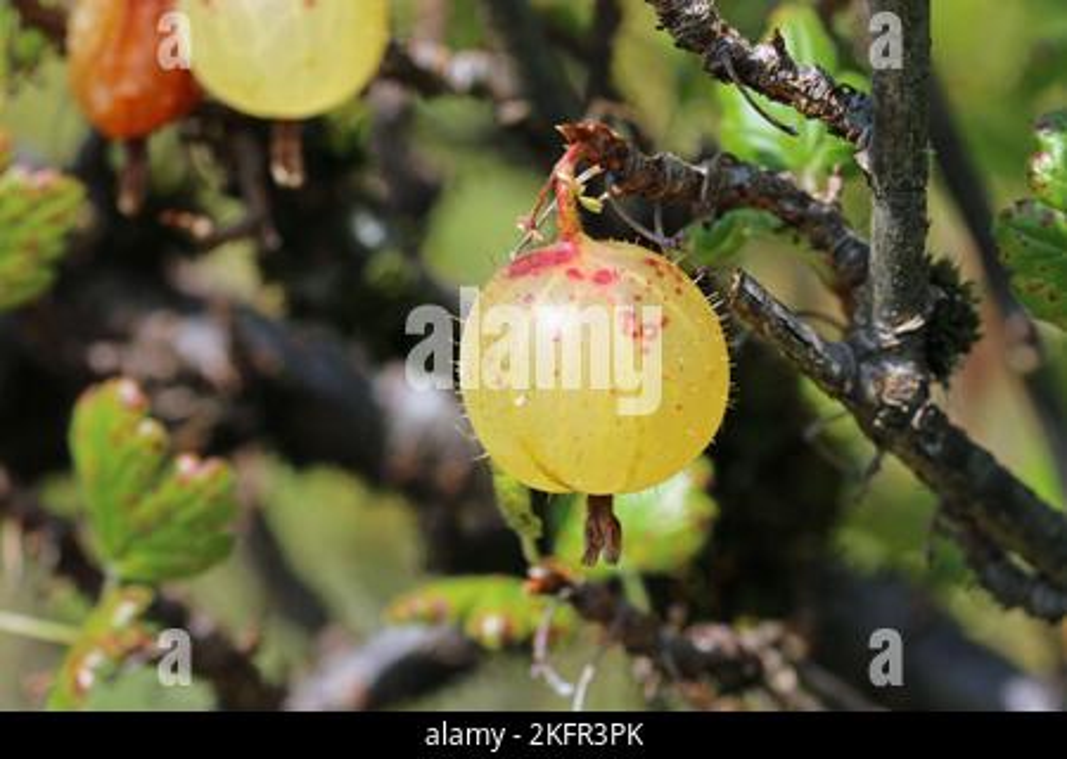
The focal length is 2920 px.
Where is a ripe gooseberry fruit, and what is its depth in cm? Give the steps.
Pixel: (598, 387)
Opposite edges: (565, 155), (617, 553)
Apparent size = √((617 − 565)² + (553 − 155)²) = 401 px
Physical size ≈ 1.9 cm
Depth = focal length × physical size / apparent size = 2920 × 1.9 / 401 = 13.8 cm
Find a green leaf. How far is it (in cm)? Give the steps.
Pixel: (148, 489)
Opposite edges: (86, 394), (197, 572)
Apparent size = √((197 − 86)² + (572 − 394)²) = 210 px
Physical size ≈ 1.4 cm
Depth = focal length × physical size / apparent size = 2920 × 1.4 / 210 = 19.5 cm
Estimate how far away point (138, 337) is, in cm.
23.3
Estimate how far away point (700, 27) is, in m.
0.141
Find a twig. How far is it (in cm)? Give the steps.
Pixel: (726, 195)
Opposite edges: (563, 131), (869, 250)
Apparent size = √((869 − 563)² + (250 − 131)²) = 328 px
Physical size ≈ 1.7 cm
Depth = focal length × physical size / apparent size = 2920 × 1.7 / 328 = 15.1 cm
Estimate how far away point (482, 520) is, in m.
0.228
